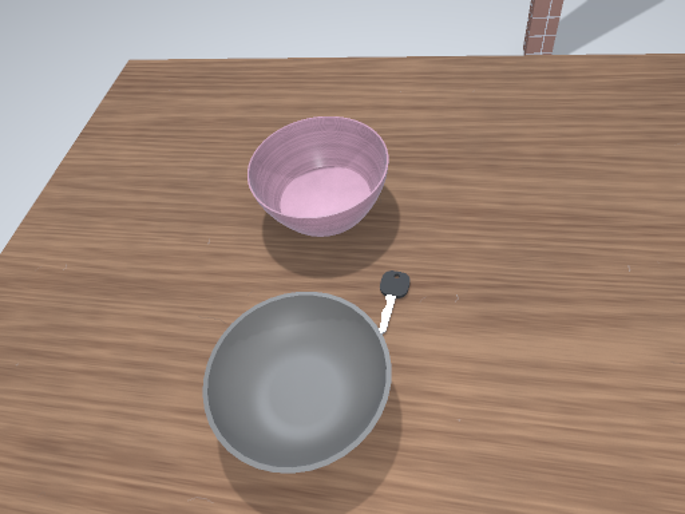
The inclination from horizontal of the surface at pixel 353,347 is 41 degrees.
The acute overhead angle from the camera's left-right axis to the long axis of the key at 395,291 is 72 degrees.
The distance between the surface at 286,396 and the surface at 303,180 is 19.2 cm.
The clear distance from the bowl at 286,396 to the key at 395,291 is 1.9 cm.
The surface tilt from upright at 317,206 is 90 degrees.
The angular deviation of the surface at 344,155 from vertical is 28 degrees.
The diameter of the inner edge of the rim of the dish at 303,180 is 10.6 cm.
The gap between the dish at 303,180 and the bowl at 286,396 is 5.4 cm.
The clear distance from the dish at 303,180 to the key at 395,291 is 4.5 cm.
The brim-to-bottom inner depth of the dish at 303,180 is 4.0 cm.
